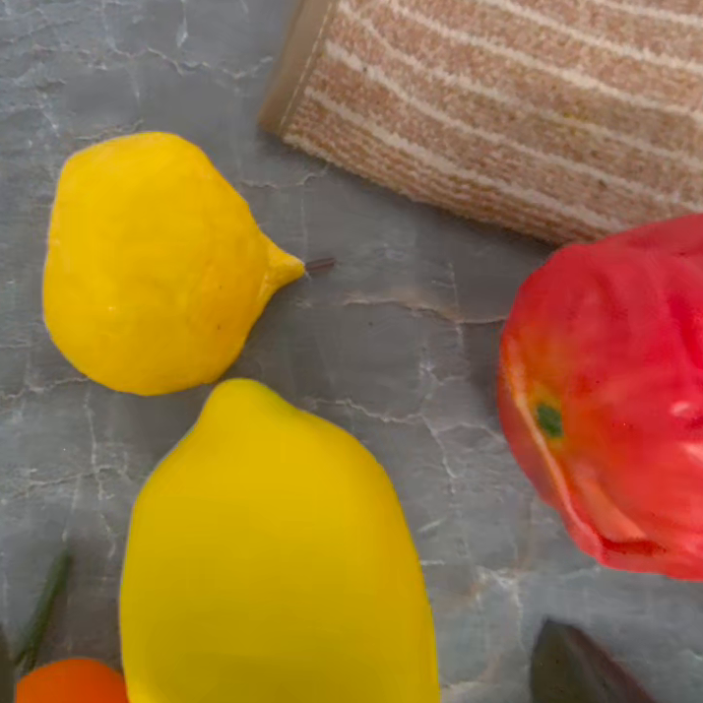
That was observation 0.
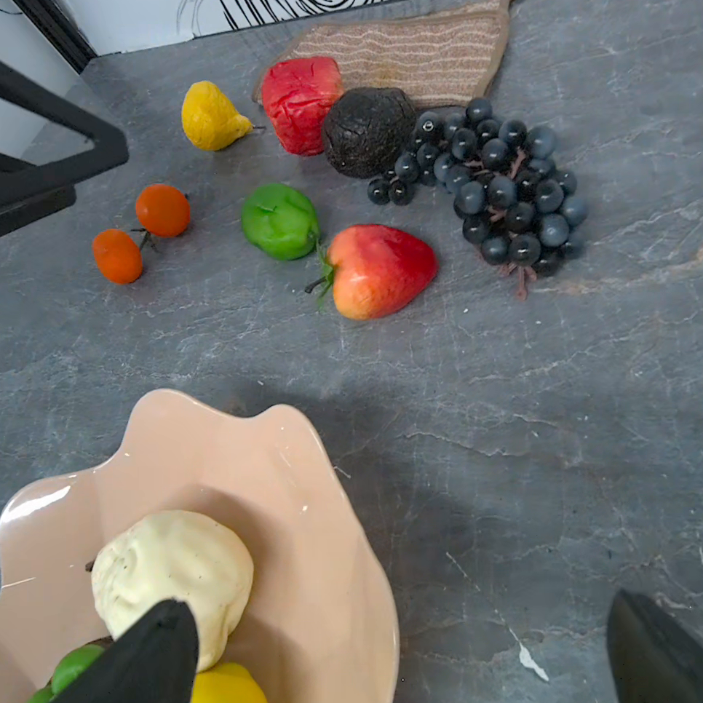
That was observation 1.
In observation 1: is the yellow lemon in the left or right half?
left
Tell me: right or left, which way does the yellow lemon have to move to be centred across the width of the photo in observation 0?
right
